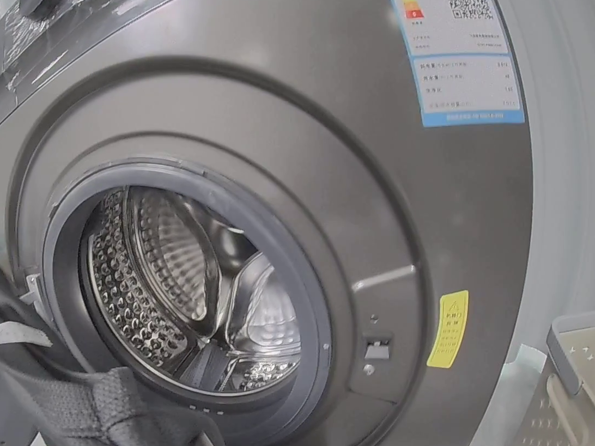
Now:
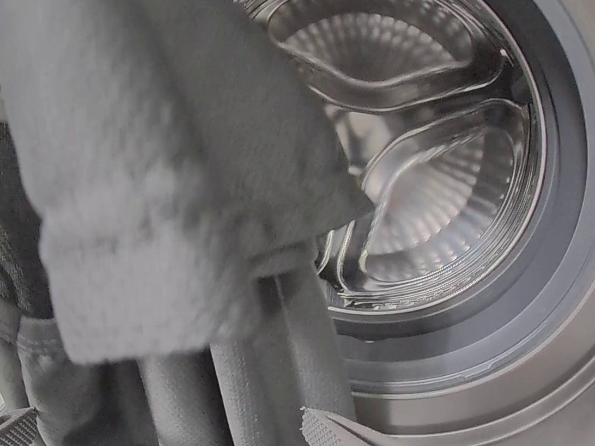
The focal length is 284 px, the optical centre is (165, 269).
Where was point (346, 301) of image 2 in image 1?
[232, 359]
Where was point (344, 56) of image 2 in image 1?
hidden
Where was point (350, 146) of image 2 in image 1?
[232, 244]
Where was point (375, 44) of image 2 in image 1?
hidden
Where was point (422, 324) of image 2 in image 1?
[234, 404]
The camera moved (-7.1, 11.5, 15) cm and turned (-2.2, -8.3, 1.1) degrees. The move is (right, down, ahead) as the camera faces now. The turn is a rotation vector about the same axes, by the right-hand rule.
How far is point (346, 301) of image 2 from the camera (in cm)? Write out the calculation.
Match in image 1: (232, 359)
Lens distortion: too large to triangulate
Depth ~ 43.3 cm
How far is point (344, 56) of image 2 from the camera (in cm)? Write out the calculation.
Match in image 1: hidden, so can't triangulate
Depth ~ 29.7 cm
